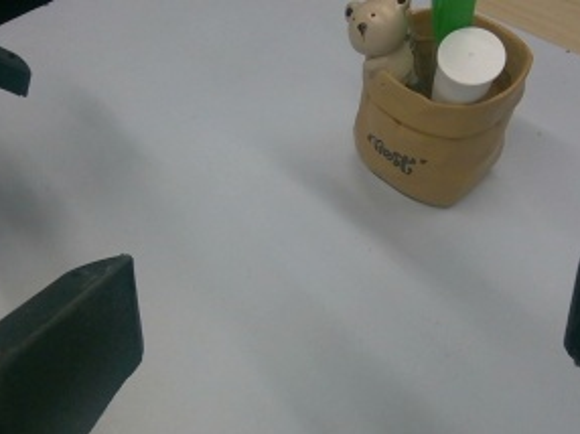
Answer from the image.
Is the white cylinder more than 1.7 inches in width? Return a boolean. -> false
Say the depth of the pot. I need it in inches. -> ~8 inches
